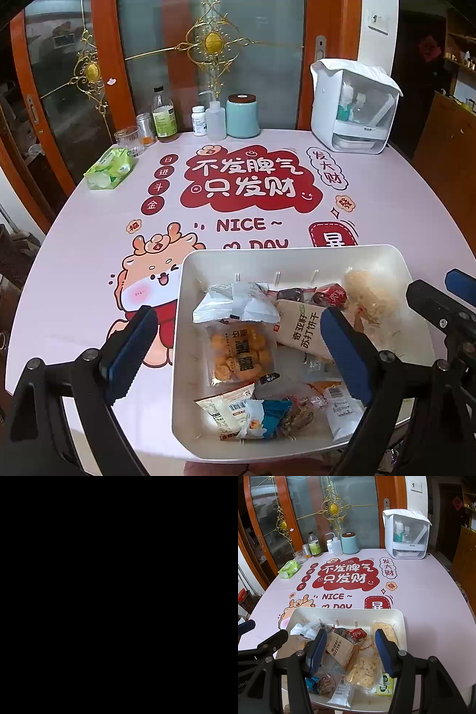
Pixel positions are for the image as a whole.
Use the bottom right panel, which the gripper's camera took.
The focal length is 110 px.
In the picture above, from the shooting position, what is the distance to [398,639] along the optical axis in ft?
0.859

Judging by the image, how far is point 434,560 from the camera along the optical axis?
61.8cm

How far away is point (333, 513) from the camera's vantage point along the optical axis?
600 mm

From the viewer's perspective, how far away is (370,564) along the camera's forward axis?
0.596m

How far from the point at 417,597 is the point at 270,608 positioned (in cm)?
67.5

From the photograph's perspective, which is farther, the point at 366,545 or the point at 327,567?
the point at 366,545

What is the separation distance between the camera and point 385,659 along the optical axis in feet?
0.252

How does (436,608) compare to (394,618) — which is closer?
(394,618)

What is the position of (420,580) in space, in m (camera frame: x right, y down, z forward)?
(0.308, -0.075, 0.478)

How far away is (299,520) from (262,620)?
2.399 feet

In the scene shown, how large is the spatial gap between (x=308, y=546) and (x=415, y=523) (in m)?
0.712

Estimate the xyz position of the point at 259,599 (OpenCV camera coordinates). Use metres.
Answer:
(-1.387, 0.045, 1.140)

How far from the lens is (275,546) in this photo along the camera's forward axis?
0.784 meters

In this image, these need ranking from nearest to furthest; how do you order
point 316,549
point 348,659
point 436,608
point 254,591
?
point 348,659
point 436,608
point 316,549
point 254,591

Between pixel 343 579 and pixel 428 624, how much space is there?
41.2 centimetres

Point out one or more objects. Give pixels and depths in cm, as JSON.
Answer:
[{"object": "red wrapper", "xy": [357, 634], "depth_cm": 26.5}]

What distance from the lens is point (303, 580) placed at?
0.556 meters

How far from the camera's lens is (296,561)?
63.2cm
